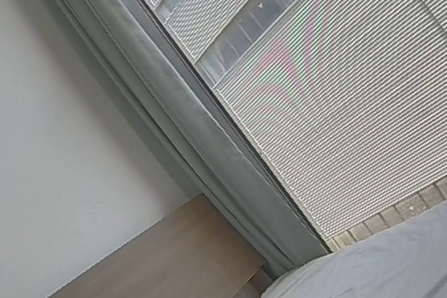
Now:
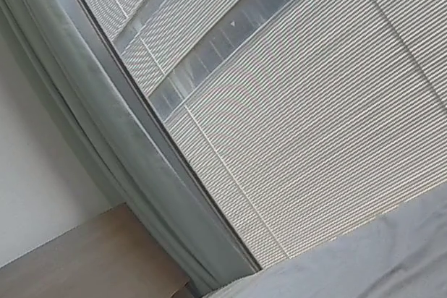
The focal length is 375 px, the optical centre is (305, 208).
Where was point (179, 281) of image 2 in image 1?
[255, 262]
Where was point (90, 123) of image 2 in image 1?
[167, 122]
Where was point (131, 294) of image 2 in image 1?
[216, 277]
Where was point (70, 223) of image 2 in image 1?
[156, 216]
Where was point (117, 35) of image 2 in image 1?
[183, 36]
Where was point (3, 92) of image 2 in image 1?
[77, 96]
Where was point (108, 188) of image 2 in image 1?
[185, 181]
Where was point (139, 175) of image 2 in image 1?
[218, 168]
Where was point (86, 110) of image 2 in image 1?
[163, 110]
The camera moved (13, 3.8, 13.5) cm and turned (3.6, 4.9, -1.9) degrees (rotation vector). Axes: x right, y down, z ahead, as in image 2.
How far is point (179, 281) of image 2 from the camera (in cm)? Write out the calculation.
Same point in image 1: (255, 262)
Lens distortion: too large to triangulate
Estimated depth ~ 135.3 cm
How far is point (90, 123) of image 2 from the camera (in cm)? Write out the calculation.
Same point in image 1: (167, 122)
Lens distortion: too large to triangulate
Estimated depth ~ 122.2 cm
